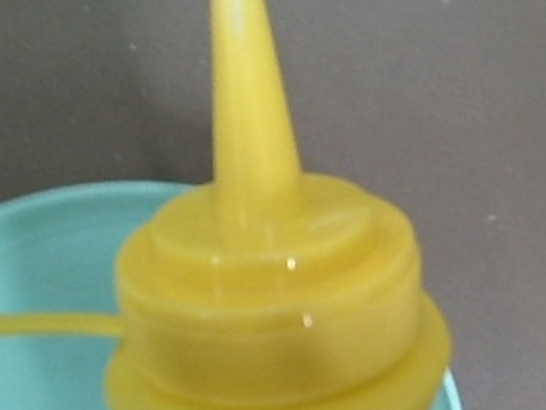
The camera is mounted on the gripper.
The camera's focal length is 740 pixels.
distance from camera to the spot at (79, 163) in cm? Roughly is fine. From the look of it, the spot at (79, 163) is 23cm from the camera.
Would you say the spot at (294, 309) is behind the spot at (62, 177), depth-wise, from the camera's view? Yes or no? No
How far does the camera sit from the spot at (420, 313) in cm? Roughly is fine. Relative to the camera, the spot at (420, 313) sits at a depth of 23cm.
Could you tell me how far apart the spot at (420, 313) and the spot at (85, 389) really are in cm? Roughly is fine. Measured point to point, the spot at (420, 313) and the spot at (85, 389) are 11cm apart.
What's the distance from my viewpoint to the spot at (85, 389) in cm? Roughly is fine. The spot at (85, 389) lies at roughly 24cm from the camera.
